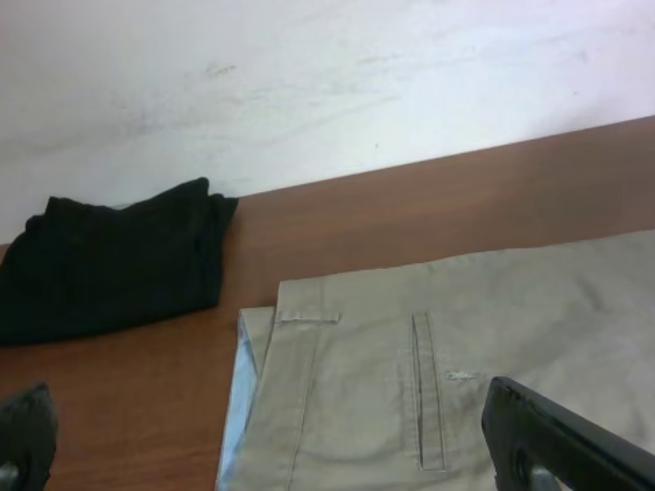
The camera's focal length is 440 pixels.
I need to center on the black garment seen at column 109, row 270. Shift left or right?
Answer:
left
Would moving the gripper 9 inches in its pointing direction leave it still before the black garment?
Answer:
yes
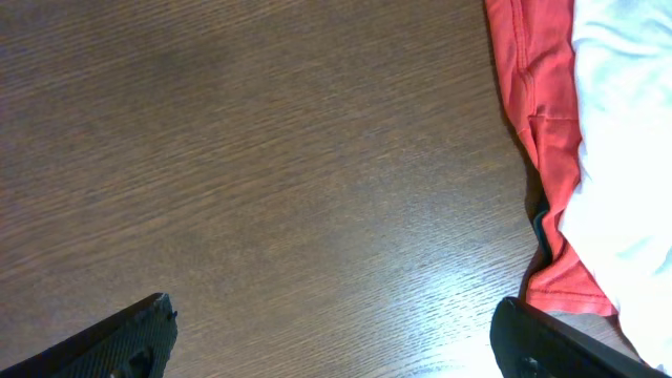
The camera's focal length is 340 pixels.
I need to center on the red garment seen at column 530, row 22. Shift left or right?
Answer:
right
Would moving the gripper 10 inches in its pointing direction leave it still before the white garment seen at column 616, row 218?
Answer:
no
